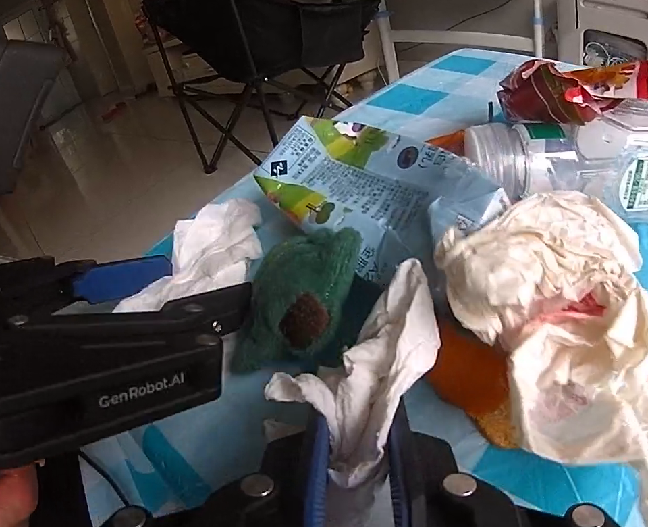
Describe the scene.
Black gripper jaws hold a crumpled white tissue over a table with a blue and white cover. The table is cluttered with wrappers, clear plastic bottles, a crumpled cream bag and a green fuzzy item. A black folding chair stands on the tiled floor behind it.
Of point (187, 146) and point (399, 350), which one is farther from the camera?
point (187, 146)
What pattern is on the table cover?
It has a blue and white checked pattern.
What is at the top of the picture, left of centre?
A black folding chair
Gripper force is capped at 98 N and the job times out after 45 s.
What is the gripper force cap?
98 N
